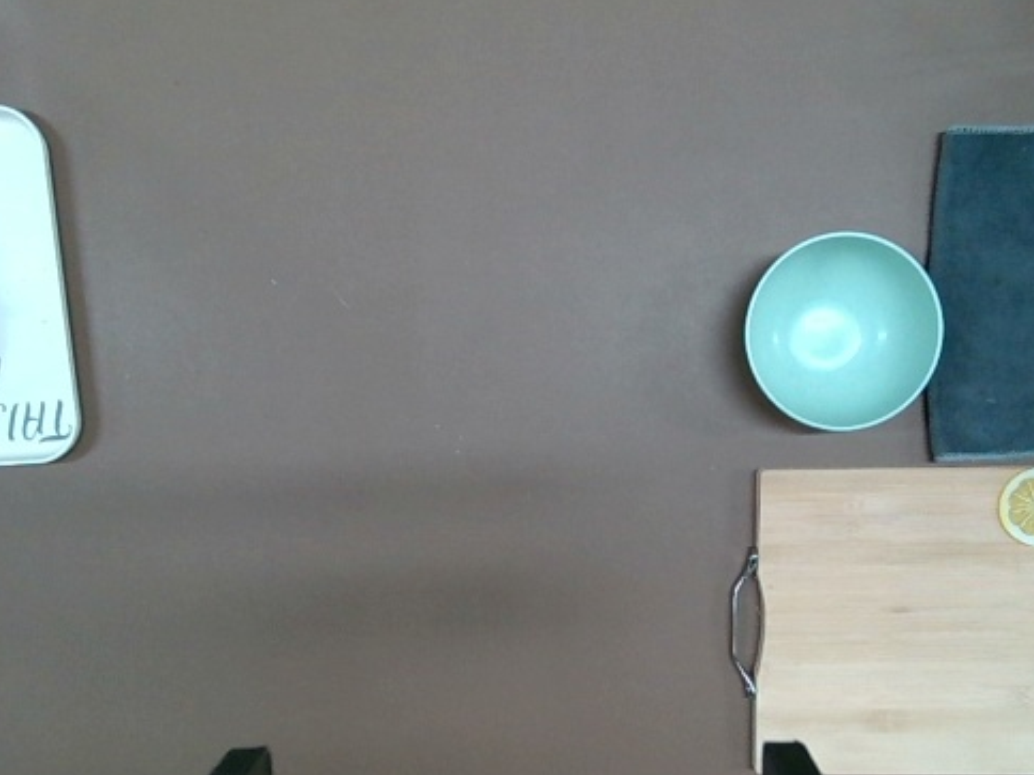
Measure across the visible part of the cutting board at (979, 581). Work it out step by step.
True size ≈ 23.5 cm
Edge pixels: (976, 774), (981, 468)
Size in pixels = √((981 - 976)² + (774 - 468)²) = 306 px
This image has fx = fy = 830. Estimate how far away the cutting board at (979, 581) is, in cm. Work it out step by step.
Distance from the camera = focal length · true size / size in pixels = 830 · 23.5 / 306 = 63.7 cm
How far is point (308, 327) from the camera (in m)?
0.619
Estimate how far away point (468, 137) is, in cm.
60.0
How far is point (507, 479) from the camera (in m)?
0.626
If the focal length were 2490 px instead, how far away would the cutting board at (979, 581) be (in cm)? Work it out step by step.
Distance from the camera = focal length · true size / size in pixels = 2490 · 23.5 / 306 = 191.2 cm
